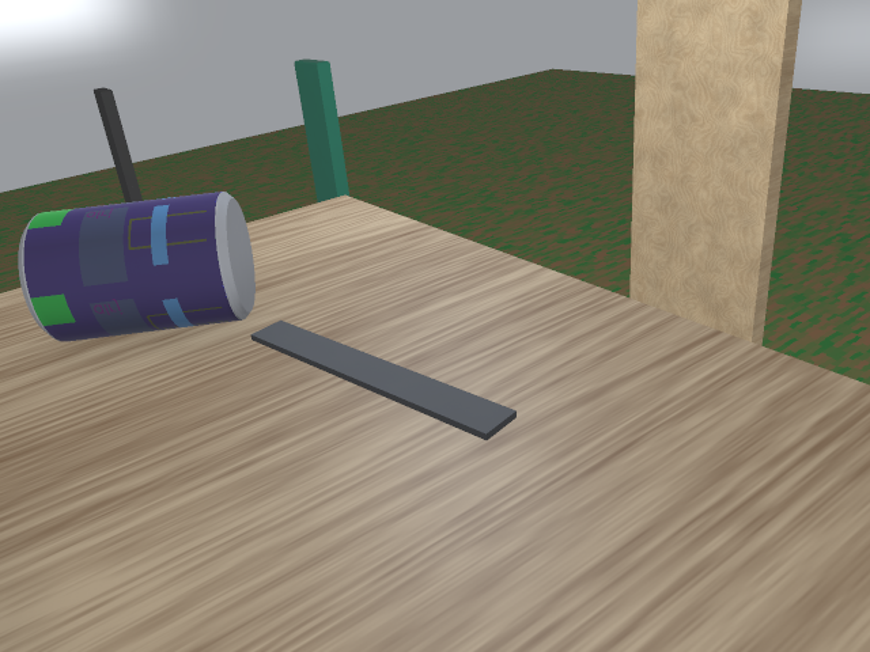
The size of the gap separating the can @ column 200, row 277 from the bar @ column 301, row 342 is 0.014 m.
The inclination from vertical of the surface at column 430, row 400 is 90°.
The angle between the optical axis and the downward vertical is 63°.
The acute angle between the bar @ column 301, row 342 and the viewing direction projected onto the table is 45°.
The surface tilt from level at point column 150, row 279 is 81°.
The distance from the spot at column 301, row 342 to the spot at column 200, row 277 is 0.063 m.
